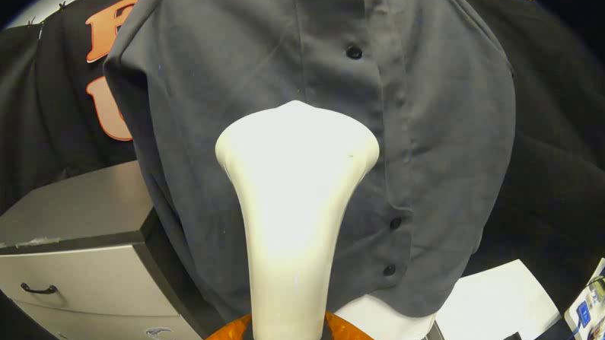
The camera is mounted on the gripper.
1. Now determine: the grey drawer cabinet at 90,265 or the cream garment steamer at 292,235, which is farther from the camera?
The grey drawer cabinet is further.
